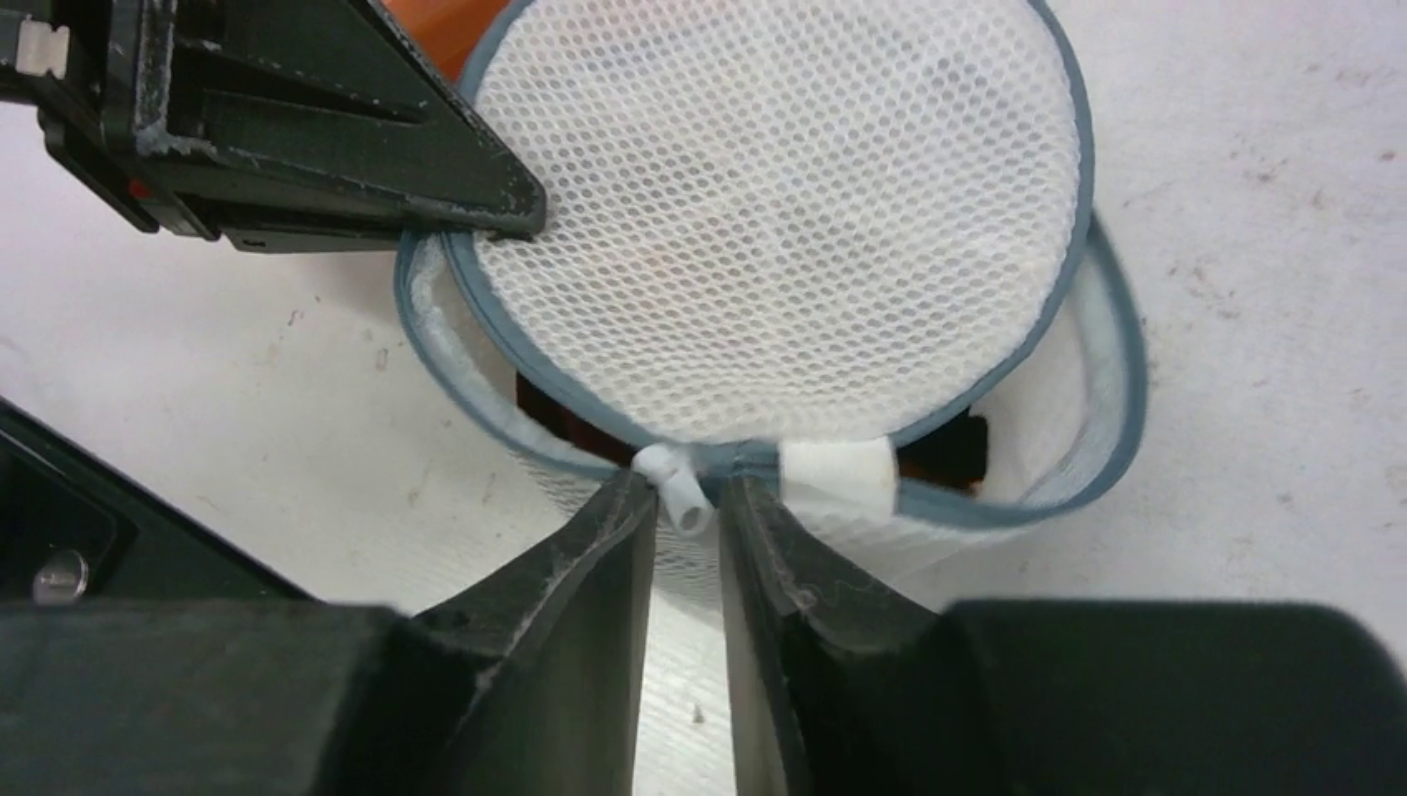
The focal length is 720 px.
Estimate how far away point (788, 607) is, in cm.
7.8
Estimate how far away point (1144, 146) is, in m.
0.290
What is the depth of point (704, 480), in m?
0.149
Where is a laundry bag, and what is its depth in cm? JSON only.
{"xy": [808, 305], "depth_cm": 17.3}
